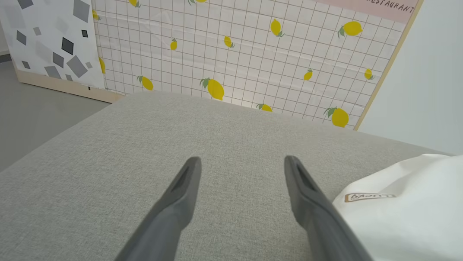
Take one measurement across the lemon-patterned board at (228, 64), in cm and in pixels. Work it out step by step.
Physical size ≈ 126.3 cm
Edge pixels: (101, 64), (388, 64)
Size in pixels = 388 − 101 = 287 px
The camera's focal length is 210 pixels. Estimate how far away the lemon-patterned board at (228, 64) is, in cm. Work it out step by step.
Distance = focal length × physical size / size in pixels = 210 × 126.3 / 287 = 92.4 cm
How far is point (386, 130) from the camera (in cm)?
113.9
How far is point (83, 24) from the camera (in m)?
0.900
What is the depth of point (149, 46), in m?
0.915
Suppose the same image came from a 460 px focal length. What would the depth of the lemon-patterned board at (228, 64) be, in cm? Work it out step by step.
Distance = focal length × physical size / size in pixels = 460 × 126.3 / 287 = 202.4 cm
